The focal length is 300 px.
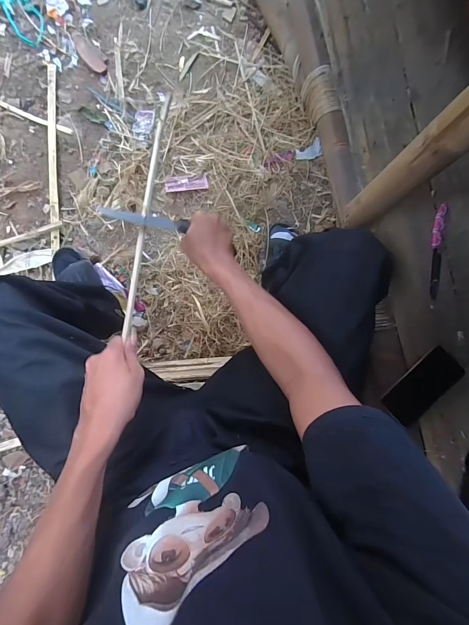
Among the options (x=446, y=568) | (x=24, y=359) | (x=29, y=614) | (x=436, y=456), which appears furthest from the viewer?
(x=436, y=456)

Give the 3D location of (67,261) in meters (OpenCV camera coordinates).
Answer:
(-0.452, -0.139, 0.820)

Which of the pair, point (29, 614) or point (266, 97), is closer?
point (29, 614)

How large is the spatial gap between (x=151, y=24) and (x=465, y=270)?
3.679ft

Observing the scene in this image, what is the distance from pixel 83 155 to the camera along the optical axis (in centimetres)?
91.0

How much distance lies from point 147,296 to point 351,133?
25.51 inches

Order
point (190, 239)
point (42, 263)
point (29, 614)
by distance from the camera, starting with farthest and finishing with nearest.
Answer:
1. point (42, 263)
2. point (190, 239)
3. point (29, 614)

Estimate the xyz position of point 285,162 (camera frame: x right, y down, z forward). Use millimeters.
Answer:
(151, -444, 895)

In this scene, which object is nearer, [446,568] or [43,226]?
[446,568]

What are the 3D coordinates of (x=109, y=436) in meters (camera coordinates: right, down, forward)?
(-0.136, 0.135, 0.331)

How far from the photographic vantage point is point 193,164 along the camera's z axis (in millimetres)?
897

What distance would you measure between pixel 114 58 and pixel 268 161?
548 mm

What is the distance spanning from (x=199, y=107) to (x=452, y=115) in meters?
0.773

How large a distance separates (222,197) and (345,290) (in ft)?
1.986

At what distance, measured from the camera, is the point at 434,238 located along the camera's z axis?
0.614 metres

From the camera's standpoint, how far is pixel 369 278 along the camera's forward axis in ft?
1.263

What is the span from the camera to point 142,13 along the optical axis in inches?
36.46

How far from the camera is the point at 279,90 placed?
0.901 metres

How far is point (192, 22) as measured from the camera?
930 millimetres

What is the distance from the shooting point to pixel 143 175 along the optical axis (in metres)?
0.882

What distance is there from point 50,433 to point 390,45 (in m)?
0.964

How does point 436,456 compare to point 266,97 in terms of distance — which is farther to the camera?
point 266,97

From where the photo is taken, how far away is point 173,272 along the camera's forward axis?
868 mm
